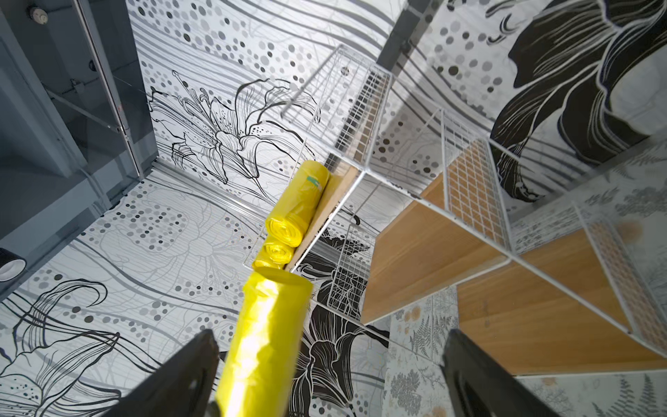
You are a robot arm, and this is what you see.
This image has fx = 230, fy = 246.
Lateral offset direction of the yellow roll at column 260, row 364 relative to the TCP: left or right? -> Left
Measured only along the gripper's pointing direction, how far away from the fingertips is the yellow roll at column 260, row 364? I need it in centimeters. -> 2.4 centimeters
